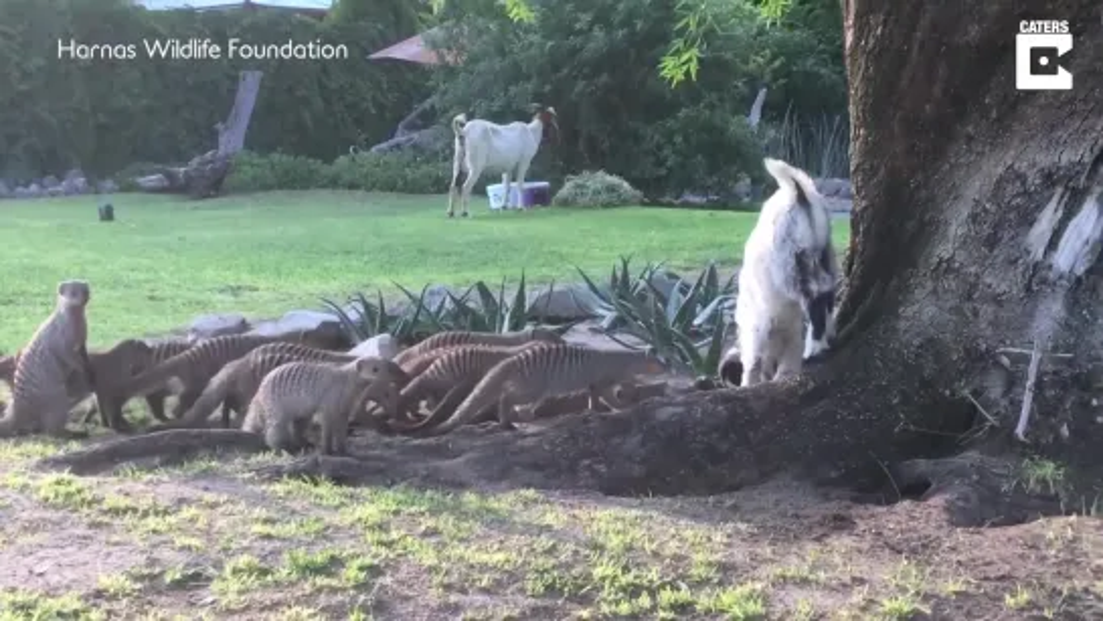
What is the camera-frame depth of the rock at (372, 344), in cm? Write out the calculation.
Opposite edges: (349, 349), (398, 352)
True span parallel to the image plane ≈ 29.4 cm
Span in the image = √((398 − 349)² + (352 − 349)²) = 49 px
Focal length ≈ 1270 px
Distance from the camera = focal length × true span / span in the image = 1270 × 29.4 / 49 = 762.0 cm
